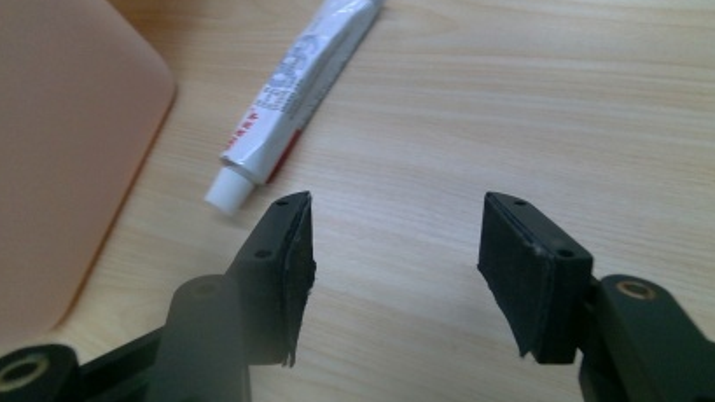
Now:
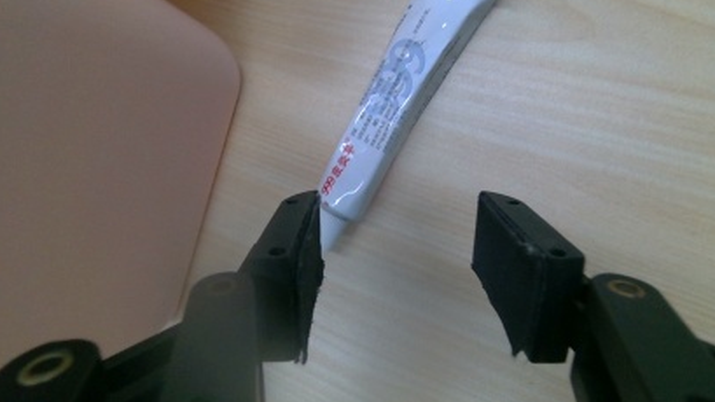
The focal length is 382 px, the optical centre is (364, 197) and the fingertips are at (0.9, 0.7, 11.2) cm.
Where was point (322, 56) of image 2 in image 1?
[244, 69]
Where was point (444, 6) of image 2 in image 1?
[336, 14]
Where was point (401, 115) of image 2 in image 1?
[297, 83]
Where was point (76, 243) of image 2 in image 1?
out of view
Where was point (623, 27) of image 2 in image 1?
[476, 20]
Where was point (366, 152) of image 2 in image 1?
[267, 115]
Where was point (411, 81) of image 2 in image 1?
[307, 59]
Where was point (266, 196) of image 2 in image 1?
[184, 185]
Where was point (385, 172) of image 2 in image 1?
[288, 142]
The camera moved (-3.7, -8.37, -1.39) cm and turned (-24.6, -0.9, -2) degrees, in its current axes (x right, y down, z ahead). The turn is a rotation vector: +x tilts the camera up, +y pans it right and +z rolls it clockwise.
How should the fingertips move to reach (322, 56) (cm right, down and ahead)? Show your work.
Same point in image 1: (244, 69)
Lens distortion: small
With the camera's turn undone = (244, 69) rotated by (24.6, 0.9, 2) degrees = (225, -165)
Shift in y = -165 - 56 = -221 px
Pixels from centre = -165 - 197 = -362 px
Depth = (focal length * move down - pixels from centre * move ahead) / shift = (382 * (-8.37) - (-362) * (-1.39)) / (-221) = (-3197.34 - 503.18) / (-221) = -3700.52 / (-221) = 16.7 cm
Right of the camera = (x - centre x) * depth / focal length = (322 - 364) * 16.7 / 382 = -1.8 cm
Down from the camera = (y - centre y) * depth / focal length = (56 - 197) * 16.7 / 382 = -6.2 cm
Offset = (right, down, depth) - fingertips = (-1.8, -6.2, 16.7) - (0.9, 0.7, 11.2) = (-2.7, -6.9, 5.5) cm
If I closed now, would that point be between the fingertips? no
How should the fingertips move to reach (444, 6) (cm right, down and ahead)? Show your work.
Same point in image 1: (336, 14)
Lens distortion: small
With the camera's turn undone = (336, 14) rotated by (24.6, 0.9, 2) degrees = (345, -262)
Shift in y = -262 - 6 = -268 px
Pixels from centre = -262 - 197 = -459 px
Depth = (focal length * move down - pixels from centre * move ahead) / shift = (382 * (-8.37) - (-459) * (-1.39)) / (-268) = (-3197.34 - 638.01) / (-268) = -3835.35 / (-268) = 14.3 cm
Right of the camera = (x - centre x) * depth / focal length = (444 - 364) * 14.3 / 382 = 3.0 cm
Down from the camera = (y - centre y) * depth / focal length = (6 - 197) * 14.3 / 382 = -7.2 cm
Offset = (right, down, depth) - fingertips = (3.0, -7.2, 14.3) - (0.9, 0.7, 11.2) = (2.1, -7.9, 3.1) cm
If I closed now, would that point be between the fingertips? no
